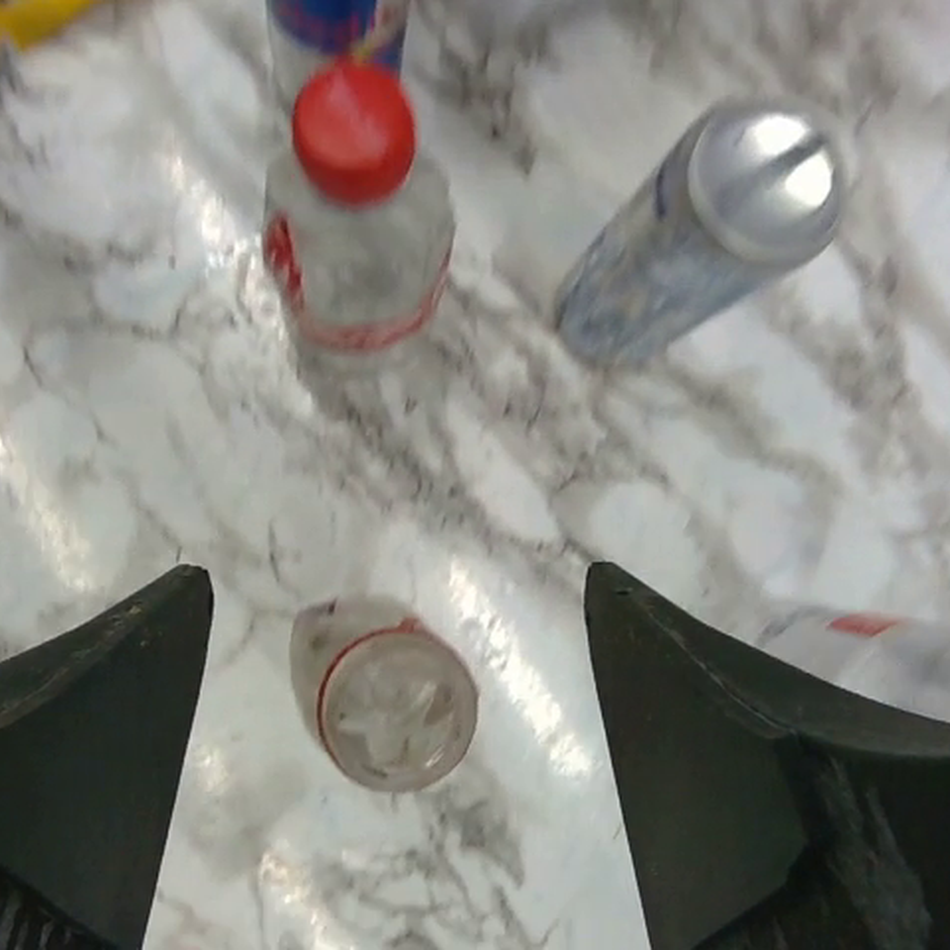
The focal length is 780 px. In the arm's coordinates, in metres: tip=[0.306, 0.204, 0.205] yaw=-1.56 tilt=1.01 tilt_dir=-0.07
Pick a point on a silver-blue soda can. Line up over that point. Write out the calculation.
Silver-blue soda can: at (741, 206)
Spot straight below the gripper: (355, 585)
Offset right in the image ≈ 0.099 m
Offset up in the image ≈ 0.101 m
Image right, in the arm's axes = (cos(yaw), sin(yaw)) = (cos(-1.56), sin(-1.56)) = (0.011, -1.000)
Image up, in the arm's axes = (-sin(yaw), cos(yaw)) = (1.000, 0.011)
Move = offset right · image right + offset up · image up = 0.099 · (0.011, -1.000) + 0.101 · (1.000, 0.011) = (0.102, -0.098) m
Target = tip + move = (0.306, 0.204) + (0.102, -0.098) = (0.408, 0.106) m
Distance to move = √(0.102² + (-0.098)²) = 0.141 m
Lined up to begin with (within 0.02 m)? 0.141 ≥ 0.02, so no
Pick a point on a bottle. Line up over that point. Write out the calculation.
Bottle: at (357, 208)
Spot straight below the gripper: (355, 585)
Offset right in the image ≈ -0.006 m
Offset up in the image ≈ 0.090 m
Image right, in the arm's axes = (cos(yaw), sin(yaw)) = (cos(-1.56), sin(-1.56)) = (0.011, -1.000)
Image up, in the arm's axes = (-sin(yaw), cos(yaw)) = (1.000, 0.011)
Move = offset right · image right + offset up · image up = -0.006 · (0.011, -1.000) + 0.090 · (1.000, 0.011) = (0.090, 0.007) m
Target = tip + move = (0.306, 0.204) + (0.090, 0.007) = (0.396, 0.211) m
Distance to move = √(0.090² + 0.007²) = 0.090 m
Lined up to begin with (within 0.02 m)? 0.090 ≥ 0.02, so no
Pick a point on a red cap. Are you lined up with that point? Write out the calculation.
Red cap: at (353, 113)
Spot straight below the gripper: (355, 585)
Offset right in the image ≈ -0.008 m
Offset up in the image ≈ 0.107 m
Image right, in the arm's axes = (cos(yaw), sin(yaw)) = (cos(-1.56), sin(-1.56)) = (0.011, -1.000)
Image up, in the arm's axes = (-sin(yaw), cos(yaw)) = (1.000, 0.011)
Move = offset right · image right + offset up · image up = -0.008 · (0.011, -1.000) + 0.107 · (1.000, 0.011) = (0.107, 0.009) m
Target = tip + move = (0.306, 0.204) + (0.107, 0.009) = (0.413, 0.213) m
Distance to move = √(0.107² + 0.009²) = 0.107 m
Lined up (within 0.02 m)? 0.107 ≥ 0.02, so no
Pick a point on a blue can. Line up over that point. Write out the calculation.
Blue can: at (313, 30)
Spot straight below the gripper: (355, 585)
Offset right in the image ≈ -0.019 m
Offset up in the image ≈ 0.188 m
Image right, in the arm's axes = (cos(yaw), sin(yaw)) = (cos(-1.56), sin(-1.56)) = (0.011, -1.000)
Image up, in the arm's axes = (-sin(yaw), cos(yaw)) = (1.000, 0.011)
Move = offset right · image right + offset up · image up = -0.019 · (0.011, -1.000) + 0.188 · (1.000, 0.011) = (0.188, 0.021) m
Target = tip + move = (0.306, 0.204) + (0.188, 0.021) = (0.494, 0.225) m
Distance to move = √(0.188² + 0.021²) = 0.189 m
Lined up to begin with (within 0.02 m)? 0.189 ≥ 0.02, so no
